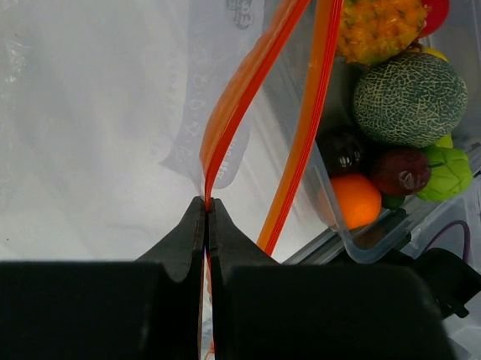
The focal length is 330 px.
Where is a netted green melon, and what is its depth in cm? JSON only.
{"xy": [410, 99], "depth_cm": 34.8}
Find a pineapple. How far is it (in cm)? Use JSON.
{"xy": [383, 13], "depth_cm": 32.5}
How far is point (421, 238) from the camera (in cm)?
57.6
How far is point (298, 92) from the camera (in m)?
0.412
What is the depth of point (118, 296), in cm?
3.2
